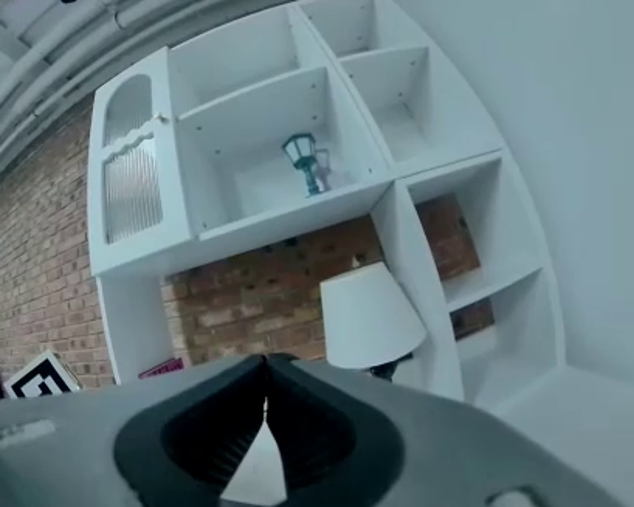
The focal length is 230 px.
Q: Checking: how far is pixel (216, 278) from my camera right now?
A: 72.8 centimetres
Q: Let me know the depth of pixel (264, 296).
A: 72.7 centimetres
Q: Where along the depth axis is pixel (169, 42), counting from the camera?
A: 85.5 centimetres
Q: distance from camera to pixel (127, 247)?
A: 40.4 centimetres
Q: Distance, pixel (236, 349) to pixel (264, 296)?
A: 19.9 centimetres
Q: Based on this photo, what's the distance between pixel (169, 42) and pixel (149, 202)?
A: 125.6 centimetres
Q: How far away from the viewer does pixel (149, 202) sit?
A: 42.4 centimetres
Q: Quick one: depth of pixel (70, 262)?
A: 71.4 centimetres
